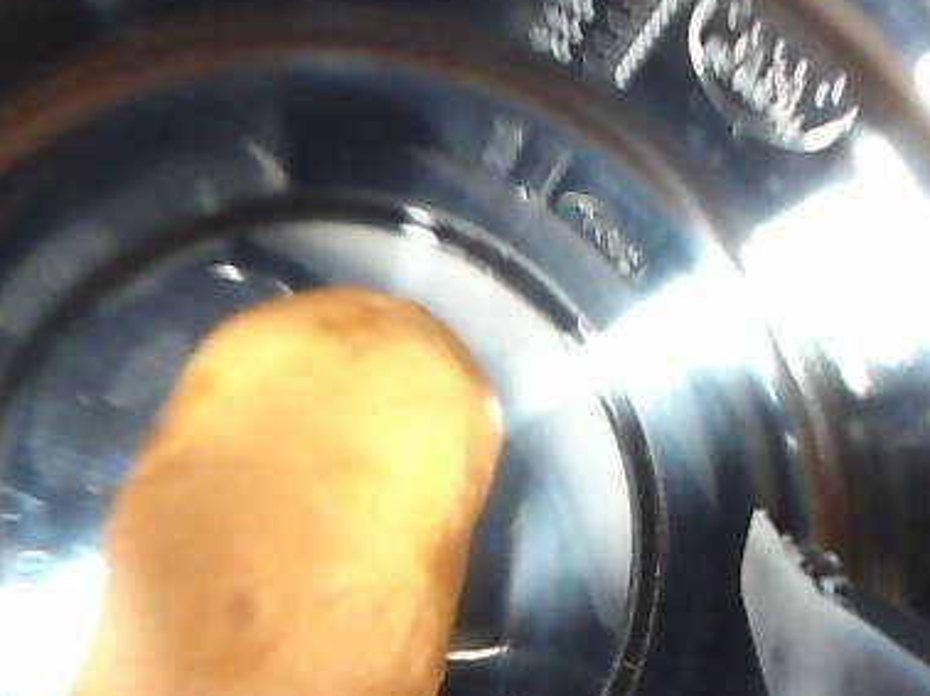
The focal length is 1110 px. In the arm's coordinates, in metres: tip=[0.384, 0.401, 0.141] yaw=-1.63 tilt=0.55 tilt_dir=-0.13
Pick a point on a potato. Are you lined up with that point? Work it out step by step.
Potato: at (289, 579)
Spot straight below the gripper: (360, 565)
Gap right in the picture ≈ -0.010 m
Gap up in the picture ≈ -0.002 m
Picture right, in the arm's axes = (cos(yaw), sin(yaw)) = (cos(-1.63), sin(-1.63)) = (-0.059, -0.998)
Picture up, in the arm's axes = (-sin(yaw), cos(yaw)) = (0.998, -0.059)
Move = gap right × picture right + gap up × picture up = -0.010 × (-0.059, -0.998) + (-0.002) × (0.998, -0.059) = (-0.001, 0.010) m
Goal = tip + move = (0.384, 0.401) + (-0.001, 0.010) = (0.383, 0.411) m
Distance to move = √((-0.001)² + 0.010²) = 0.010 m
Lined up (within 0.02 m)? 0.010 < 0.02, so yes
